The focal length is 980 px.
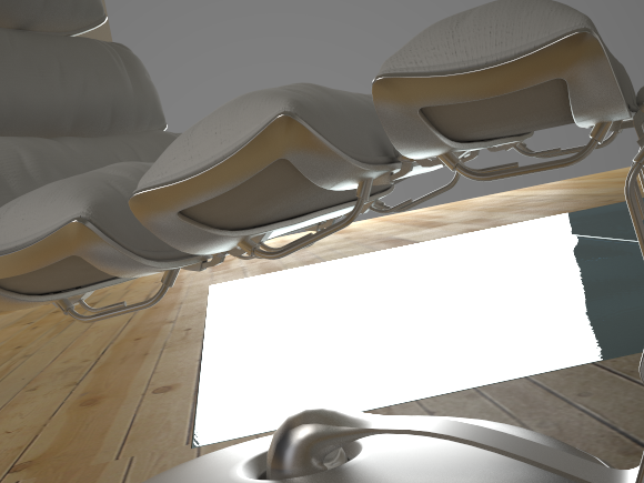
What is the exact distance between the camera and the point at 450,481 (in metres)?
0.79

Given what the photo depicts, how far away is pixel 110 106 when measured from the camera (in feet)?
3.44

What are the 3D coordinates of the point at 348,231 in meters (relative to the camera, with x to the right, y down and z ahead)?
(0.14, -0.06, 5.45)

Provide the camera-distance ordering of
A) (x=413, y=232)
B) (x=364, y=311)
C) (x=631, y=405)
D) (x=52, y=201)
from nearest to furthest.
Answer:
(x=52, y=201) → (x=631, y=405) → (x=364, y=311) → (x=413, y=232)

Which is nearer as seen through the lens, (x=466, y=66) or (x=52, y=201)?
(x=466, y=66)

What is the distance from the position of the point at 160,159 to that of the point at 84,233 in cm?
7

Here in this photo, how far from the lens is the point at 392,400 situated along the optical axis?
1328 mm

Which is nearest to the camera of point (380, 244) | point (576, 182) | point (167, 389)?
point (167, 389)

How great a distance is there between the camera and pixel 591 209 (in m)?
3.77

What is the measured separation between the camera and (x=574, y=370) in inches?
51.4

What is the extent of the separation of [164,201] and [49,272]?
0.11m

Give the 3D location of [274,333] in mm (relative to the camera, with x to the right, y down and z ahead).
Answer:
(-102, 198, 2136)

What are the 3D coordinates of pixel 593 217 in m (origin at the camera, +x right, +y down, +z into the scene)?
(0.93, -0.09, 3.43)

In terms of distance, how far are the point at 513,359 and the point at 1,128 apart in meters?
0.83

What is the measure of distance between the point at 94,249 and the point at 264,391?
95cm

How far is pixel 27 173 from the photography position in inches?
29.9

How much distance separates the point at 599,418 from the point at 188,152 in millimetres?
657

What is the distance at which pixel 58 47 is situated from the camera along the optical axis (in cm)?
99

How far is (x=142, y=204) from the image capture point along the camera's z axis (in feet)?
1.95

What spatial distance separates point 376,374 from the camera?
1.51 m

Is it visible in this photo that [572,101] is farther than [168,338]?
No

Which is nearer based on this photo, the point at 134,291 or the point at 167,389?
the point at 167,389

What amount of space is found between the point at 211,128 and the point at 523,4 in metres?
0.19
